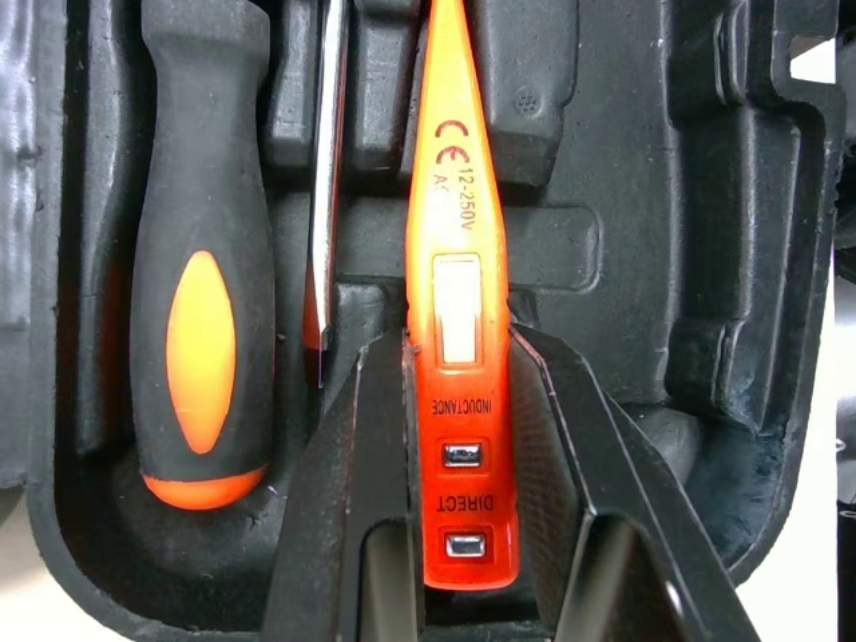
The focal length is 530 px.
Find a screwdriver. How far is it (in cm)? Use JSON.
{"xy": [203, 260], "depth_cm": 9.2}
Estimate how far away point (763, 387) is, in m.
0.12
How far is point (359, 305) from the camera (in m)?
0.11
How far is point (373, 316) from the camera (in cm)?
10.8
